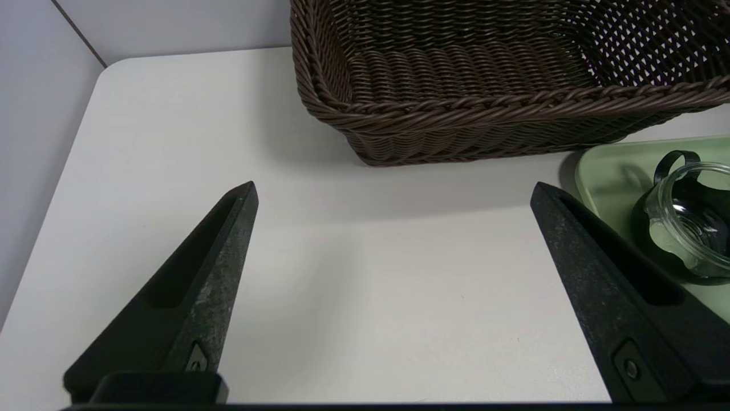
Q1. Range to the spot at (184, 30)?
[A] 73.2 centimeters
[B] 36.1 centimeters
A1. [B] 36.1 centimeters

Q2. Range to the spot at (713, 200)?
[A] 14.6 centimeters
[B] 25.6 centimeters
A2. [B] 25.6 centimeters

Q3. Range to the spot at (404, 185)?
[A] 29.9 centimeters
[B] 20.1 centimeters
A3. [A] 29.9 centimeters

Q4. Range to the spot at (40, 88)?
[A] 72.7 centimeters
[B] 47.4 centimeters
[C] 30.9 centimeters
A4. [C] 30.9 centimeters

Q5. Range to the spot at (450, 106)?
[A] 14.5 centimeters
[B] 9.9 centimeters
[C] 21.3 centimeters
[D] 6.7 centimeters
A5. [C] 21.3 centimeters

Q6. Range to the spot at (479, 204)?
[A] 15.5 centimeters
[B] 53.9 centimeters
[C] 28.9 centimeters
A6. [C] 28.9 centimeters

